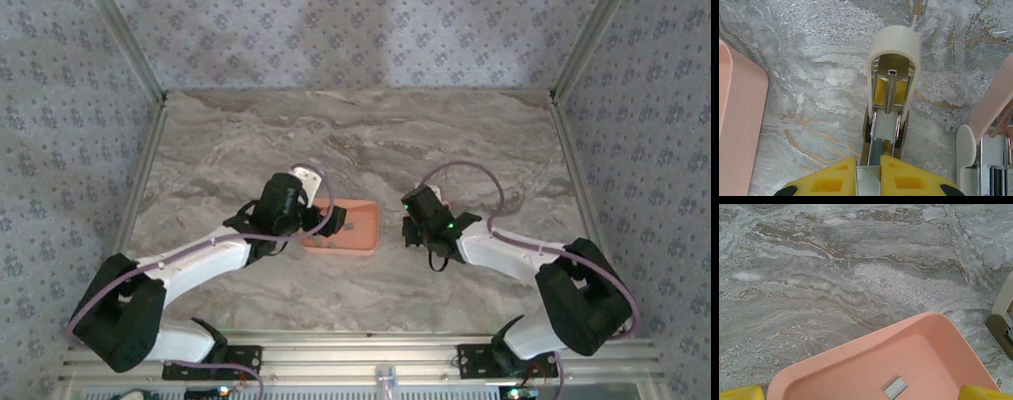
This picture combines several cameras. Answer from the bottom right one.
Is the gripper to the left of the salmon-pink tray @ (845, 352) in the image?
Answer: No
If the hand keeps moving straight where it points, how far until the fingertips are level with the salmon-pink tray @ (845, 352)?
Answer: It's 0.085 meters.
